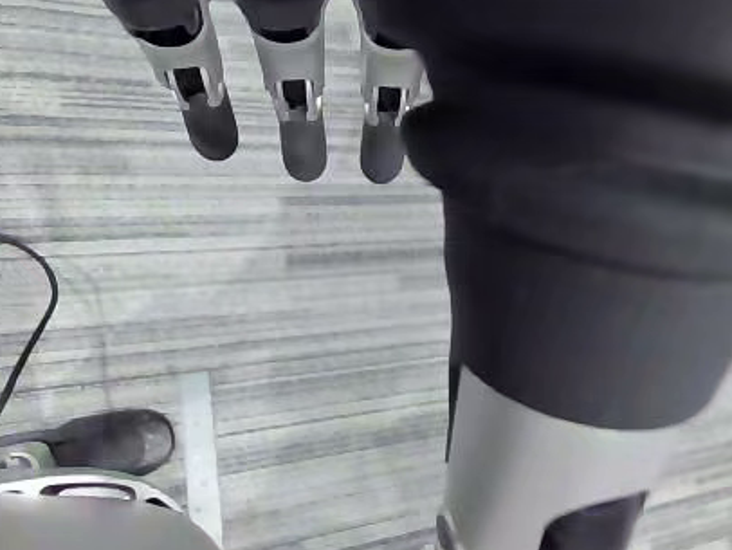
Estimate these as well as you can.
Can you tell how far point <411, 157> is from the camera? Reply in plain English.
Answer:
The z-distance from the camera to point <411, 157> is 6.2 cm.
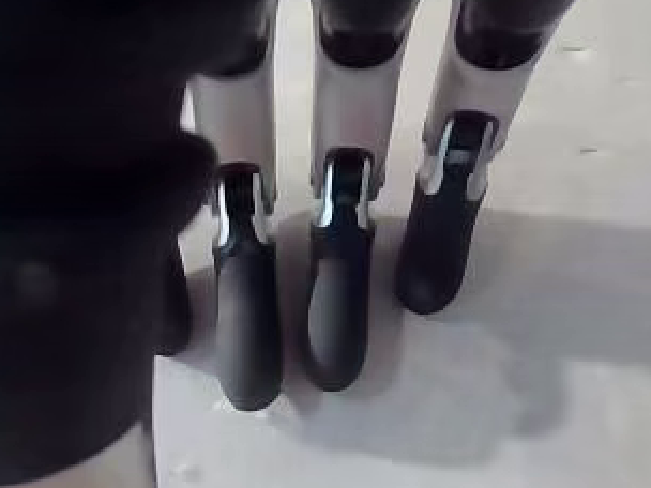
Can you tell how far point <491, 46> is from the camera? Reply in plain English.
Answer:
The z-distance from the camera to point <491, 46> is 11.4 cm.
